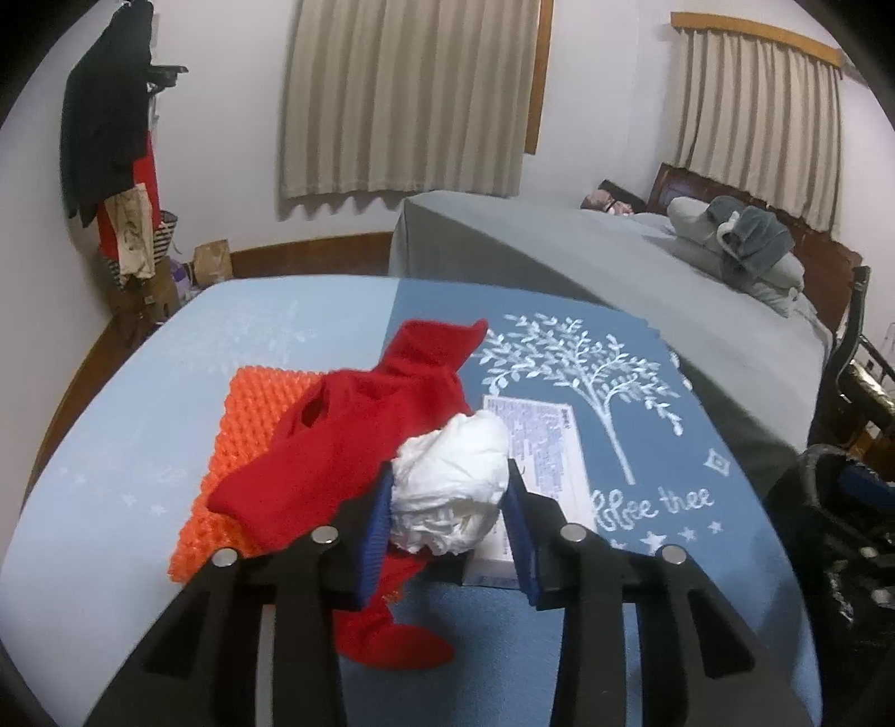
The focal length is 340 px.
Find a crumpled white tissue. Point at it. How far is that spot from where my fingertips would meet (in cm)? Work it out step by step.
Where the fingertips would meet: at (446, 470), depth ≈ 13.1 cm
Crumpled white tissue: at (451, 490), depth ≈ 9.7 cm
Ahead = object depth - fingertip depth = 9.7 - 13.1 = -3.4 cm
Right of the fingertips ≈ 0.1 cm
Down from the fingertips ≈ -0.3 cm
Distance = sqrt(ahead^2 + right^2 + down^2) = sqrt((-3.4)^2 + 0.1^2 + (-0.3)^2) = 3.4 cm
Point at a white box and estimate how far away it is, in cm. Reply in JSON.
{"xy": [551, 448], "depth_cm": 17.0}
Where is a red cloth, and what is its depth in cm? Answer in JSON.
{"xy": [358, 448], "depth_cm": 11.2}
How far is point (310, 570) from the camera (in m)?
0.06
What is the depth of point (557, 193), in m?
2.35
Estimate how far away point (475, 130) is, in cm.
172.4
